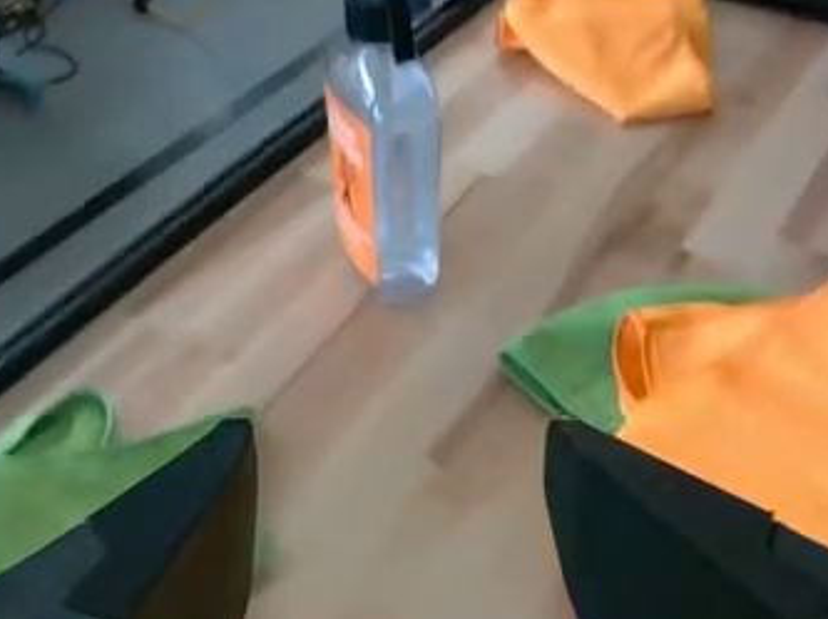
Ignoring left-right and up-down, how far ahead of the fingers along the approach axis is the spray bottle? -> 329 mm.
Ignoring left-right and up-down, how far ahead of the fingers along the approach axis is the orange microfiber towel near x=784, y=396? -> 239 mm.
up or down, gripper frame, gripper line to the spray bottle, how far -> You need 19 mm up.
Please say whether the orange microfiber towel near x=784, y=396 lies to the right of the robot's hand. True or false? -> true
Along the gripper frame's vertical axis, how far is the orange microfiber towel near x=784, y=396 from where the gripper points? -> Move 107 mm down.
